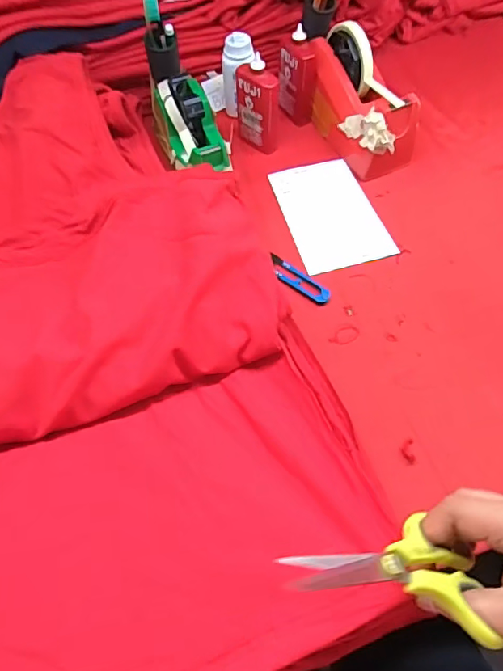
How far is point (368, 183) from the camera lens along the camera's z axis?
24.57 inches

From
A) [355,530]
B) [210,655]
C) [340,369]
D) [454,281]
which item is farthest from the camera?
[454,281]

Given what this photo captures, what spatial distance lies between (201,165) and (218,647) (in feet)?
1.536

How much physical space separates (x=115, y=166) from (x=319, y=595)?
0.477 m

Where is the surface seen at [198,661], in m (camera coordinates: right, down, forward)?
(-0.035, 0.215, 0.324)

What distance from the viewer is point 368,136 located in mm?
579

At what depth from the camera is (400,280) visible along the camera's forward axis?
553mm

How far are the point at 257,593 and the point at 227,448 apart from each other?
0.371ft

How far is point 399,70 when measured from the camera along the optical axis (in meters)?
0.718

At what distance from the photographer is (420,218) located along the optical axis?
599mm

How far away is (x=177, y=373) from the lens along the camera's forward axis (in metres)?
0.442

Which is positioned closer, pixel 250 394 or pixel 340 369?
pixel 250 394

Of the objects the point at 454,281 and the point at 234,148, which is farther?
the point at 234,148

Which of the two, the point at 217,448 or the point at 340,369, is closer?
the point at 217,448

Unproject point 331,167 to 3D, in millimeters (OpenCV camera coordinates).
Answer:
(104, -219, 641)

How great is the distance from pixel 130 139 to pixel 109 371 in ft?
1.099

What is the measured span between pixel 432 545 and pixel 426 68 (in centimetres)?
68.6

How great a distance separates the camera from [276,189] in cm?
62.2

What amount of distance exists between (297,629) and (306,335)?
0.278 m

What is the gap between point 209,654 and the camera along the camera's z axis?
0.325m

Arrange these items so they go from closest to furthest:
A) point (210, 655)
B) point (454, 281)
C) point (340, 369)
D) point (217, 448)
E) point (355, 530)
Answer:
point (210, 655)
point (355, 530)
point (217, 448)
point (340, 369)
point (454, 281)

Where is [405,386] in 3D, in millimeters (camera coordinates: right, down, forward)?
(154, 51, 492)

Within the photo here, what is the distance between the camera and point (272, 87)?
0.577m
